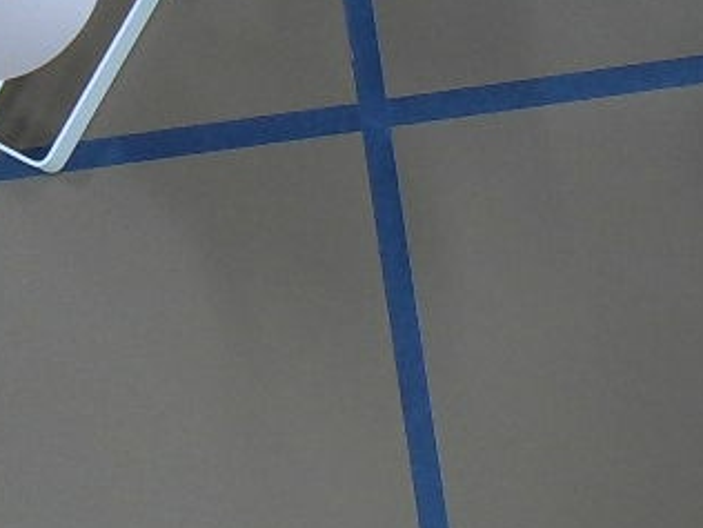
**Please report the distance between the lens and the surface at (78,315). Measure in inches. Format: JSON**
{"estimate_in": 14.3}

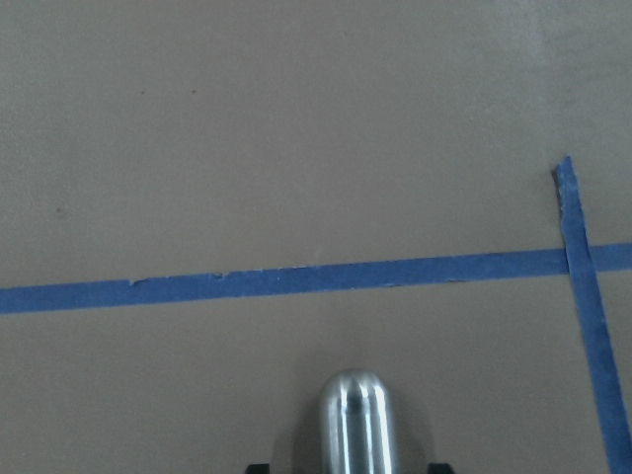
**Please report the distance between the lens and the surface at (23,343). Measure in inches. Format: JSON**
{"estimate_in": 6.6}

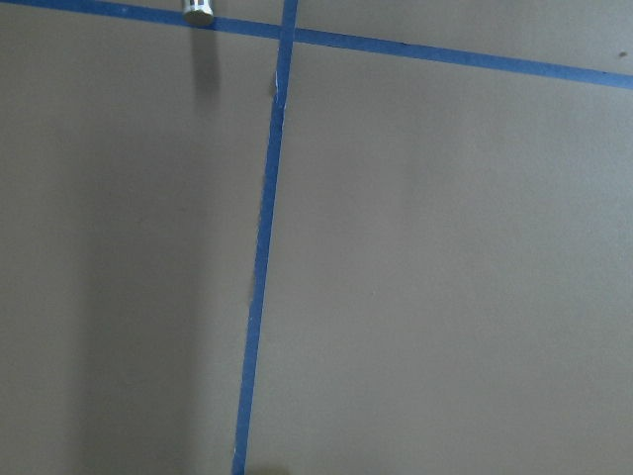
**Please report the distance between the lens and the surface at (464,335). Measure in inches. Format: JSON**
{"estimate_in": 14.3}

